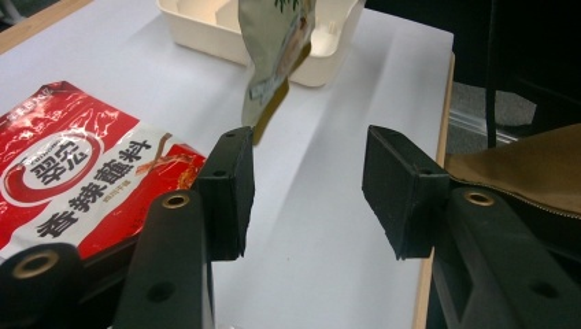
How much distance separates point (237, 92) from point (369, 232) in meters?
0.210

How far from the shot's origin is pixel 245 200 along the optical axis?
9.3 cm

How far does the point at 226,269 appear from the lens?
228 mm

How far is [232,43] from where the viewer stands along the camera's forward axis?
0.337 m

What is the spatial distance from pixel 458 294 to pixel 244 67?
1.142 feet

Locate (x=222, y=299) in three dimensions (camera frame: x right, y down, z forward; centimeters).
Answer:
(-4.8, 9.8, 21.5)

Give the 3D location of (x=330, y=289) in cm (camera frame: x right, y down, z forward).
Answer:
(3.2, 9.6, 22.5)

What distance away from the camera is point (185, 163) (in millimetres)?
261

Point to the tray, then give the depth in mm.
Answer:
(207, 28), 331 mm

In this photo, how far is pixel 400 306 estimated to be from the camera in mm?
223

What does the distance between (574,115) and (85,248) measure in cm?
54.7

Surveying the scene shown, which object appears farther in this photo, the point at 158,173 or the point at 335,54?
the point at 335,54

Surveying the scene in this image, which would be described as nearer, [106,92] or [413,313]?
[413,313]

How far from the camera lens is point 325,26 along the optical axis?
16.34 inches

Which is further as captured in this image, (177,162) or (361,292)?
(177,162)

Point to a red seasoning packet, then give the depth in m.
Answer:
(74, 170), 0.263 m

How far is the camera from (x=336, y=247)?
0.245m

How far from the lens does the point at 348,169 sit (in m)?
0.292

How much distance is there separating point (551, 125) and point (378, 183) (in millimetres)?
453
